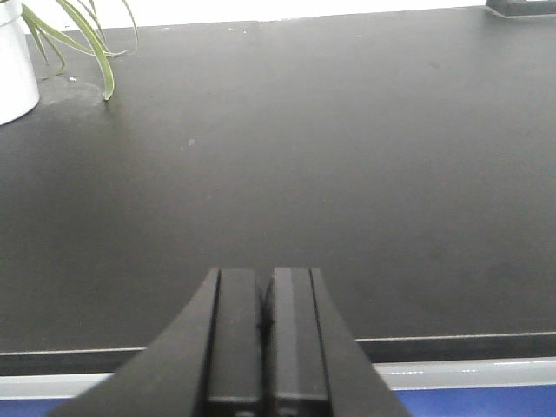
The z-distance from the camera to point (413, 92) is 20.5in.
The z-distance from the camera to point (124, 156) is 17.5in.
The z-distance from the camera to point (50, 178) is 16.6in.
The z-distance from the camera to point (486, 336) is 10.0in.
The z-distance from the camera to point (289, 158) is 16.5in.
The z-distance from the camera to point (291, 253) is 12.2in.
